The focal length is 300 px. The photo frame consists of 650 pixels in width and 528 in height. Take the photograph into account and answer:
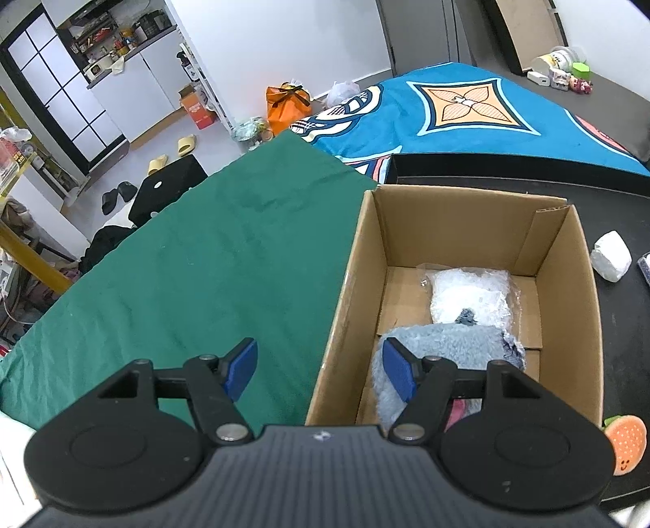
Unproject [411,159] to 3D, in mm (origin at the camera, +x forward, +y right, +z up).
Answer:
(316, 103, 127)

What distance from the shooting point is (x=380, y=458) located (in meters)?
0.051

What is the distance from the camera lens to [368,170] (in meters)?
0.364

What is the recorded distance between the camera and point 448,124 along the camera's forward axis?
371 mm

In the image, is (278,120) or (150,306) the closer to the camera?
(150,306)

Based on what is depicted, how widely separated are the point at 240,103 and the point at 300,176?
1084 mm

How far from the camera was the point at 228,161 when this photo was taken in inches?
52.32

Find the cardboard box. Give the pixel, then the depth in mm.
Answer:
(467, 228), 201 mm

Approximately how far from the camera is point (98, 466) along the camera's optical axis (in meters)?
0.039

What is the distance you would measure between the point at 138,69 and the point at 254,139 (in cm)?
148.0

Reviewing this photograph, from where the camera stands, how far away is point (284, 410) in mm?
236

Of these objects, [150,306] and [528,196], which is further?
[150,306]

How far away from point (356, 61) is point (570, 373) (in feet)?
5.177

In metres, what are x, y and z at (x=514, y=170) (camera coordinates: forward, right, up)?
(0.273, 0.217, 0.113)

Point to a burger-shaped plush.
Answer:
[626, 443]

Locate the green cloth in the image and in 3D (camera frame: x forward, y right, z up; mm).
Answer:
(195, 260), at (375, -164, 15)

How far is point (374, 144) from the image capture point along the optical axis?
388mm

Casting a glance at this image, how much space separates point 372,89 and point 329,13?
1007 mm

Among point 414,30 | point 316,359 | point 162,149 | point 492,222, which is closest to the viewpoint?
point 492,222

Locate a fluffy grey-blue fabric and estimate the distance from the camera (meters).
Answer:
[447, 339], 0.152 meters

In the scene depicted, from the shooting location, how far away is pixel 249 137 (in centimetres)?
114.7
